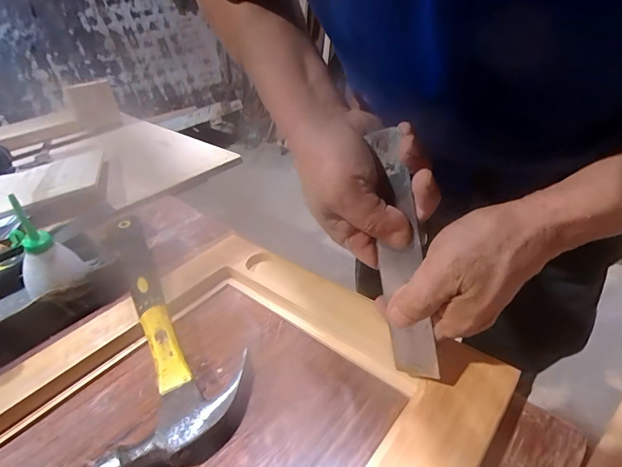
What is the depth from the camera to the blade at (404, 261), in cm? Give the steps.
Opposite edges: (381, 129), (416, 376)
Real size across the view: about 18.1 cm
Apparent size = sqrt((416 - 381)^2 + (376 - 129)^2) = 249 px
Focal length: about 370 px
Distance from the camera = focal length * real size / apparent size = 370 * 18.1 / 249 = 26.9 cm
